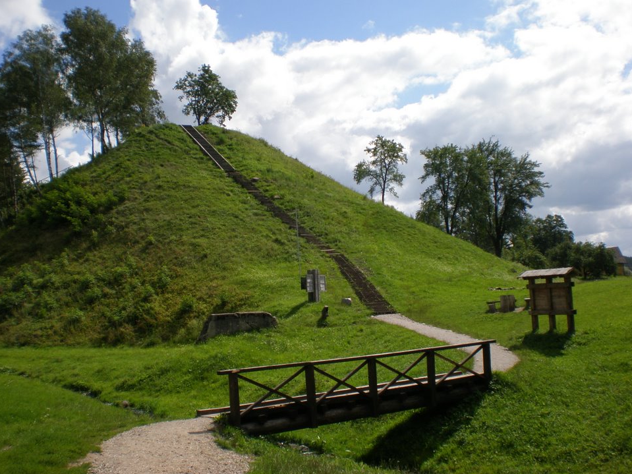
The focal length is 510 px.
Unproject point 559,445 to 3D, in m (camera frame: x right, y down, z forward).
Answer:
(5.29, 4.53, 11.06)

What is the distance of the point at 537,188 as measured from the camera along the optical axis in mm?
56938

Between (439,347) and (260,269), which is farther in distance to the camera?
(260,269)

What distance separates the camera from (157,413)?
48.3 ft

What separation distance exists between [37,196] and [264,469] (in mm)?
44872

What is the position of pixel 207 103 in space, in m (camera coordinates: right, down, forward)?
(-13.70, -16.88, 63.84)

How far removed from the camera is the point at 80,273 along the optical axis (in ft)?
101

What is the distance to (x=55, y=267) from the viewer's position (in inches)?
1259

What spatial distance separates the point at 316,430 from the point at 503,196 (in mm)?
50810

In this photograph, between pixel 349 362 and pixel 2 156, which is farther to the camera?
pixel 2 156

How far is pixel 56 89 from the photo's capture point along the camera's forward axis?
44.1 meters

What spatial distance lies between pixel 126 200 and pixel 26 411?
2778 centimetres

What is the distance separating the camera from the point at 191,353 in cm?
1907

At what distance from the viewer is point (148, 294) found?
2748 cm

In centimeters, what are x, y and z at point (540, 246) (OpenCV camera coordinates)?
(3502, 154, 7912)

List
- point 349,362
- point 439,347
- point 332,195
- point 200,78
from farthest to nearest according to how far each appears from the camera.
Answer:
point 200,78
point 332,195
point 349,362
point 439,347

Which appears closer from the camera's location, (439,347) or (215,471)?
(215,471)

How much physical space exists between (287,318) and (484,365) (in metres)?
10.5

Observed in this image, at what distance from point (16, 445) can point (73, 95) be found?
45.7 metres

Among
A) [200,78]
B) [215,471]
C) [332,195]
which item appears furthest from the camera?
[200,78]

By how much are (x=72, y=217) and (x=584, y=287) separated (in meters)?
33.1

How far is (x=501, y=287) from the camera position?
30081 mm

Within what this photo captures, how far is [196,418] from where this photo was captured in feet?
40.4
